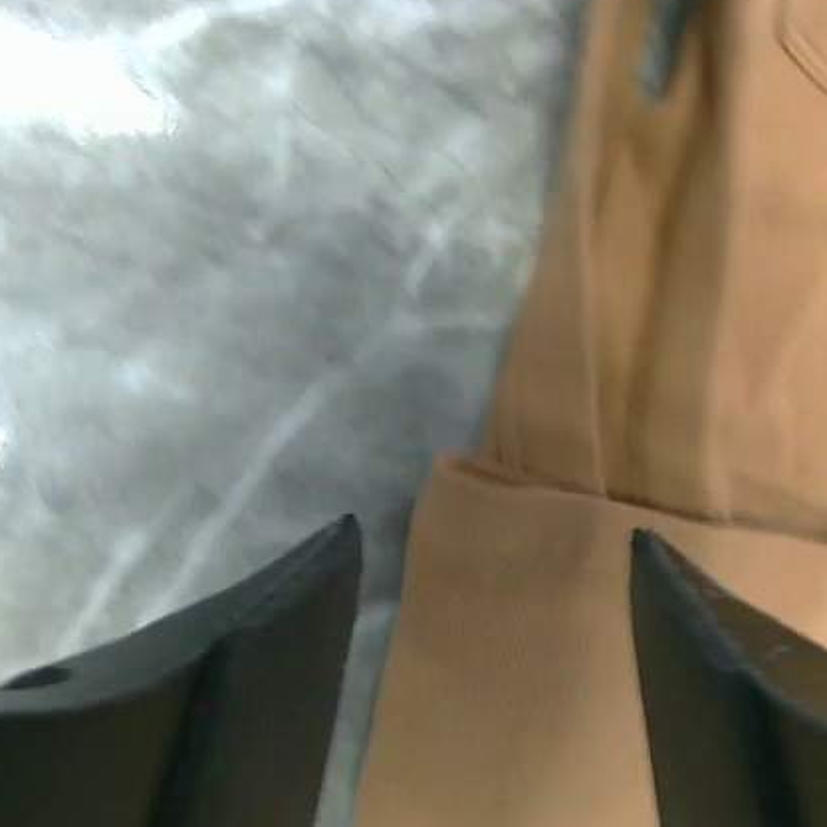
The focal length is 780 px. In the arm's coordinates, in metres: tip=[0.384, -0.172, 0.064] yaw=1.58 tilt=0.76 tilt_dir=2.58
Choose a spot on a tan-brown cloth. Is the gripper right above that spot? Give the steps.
Tan-brown cloth: at (826, 318)
Where the gripper would land: (431, 492)
Offset right in the image ~ 0.125 m
Offset up in the image ~ 0.035 m
Image right, in the arm's axes = (cos(yaw), sin(yaw)) = (cos(1.58), sin(1.58)) = (-0.009, 1.000)
Image up, in the arm's axes = (-sin(yaw), cos(yaw)) = (-1.000, -0.009)
Move = offset right * image right + offset up * image up = 0.125 * (-0.009, 1.000) + 0.035 * (-1.000, -0.009) = (-0.036, 0.125) m
Goal = tip + move = (0.384, -0.172) + (-0.036, 0.125) = (0.348, -0.047) m
Length of the move = sqrt((-0.036)**2 + 0.125**2) = 0.130 m
Lined up (within 0.02 m)? 0.130 >= 0.02, so no
